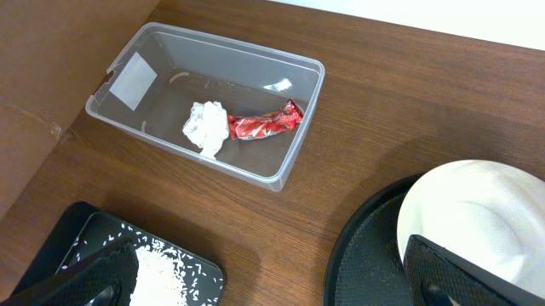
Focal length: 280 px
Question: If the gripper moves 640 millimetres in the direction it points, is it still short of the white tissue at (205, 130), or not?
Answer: No

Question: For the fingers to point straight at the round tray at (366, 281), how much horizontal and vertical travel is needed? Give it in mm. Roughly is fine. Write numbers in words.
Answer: One hundred nineteen millimetres right; two hundred thirty millimetres down

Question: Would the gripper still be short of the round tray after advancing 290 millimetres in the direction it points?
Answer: No

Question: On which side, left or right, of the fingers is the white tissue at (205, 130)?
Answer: Left

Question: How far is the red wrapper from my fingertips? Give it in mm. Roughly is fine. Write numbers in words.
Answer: Three hundred forty-four millimetres

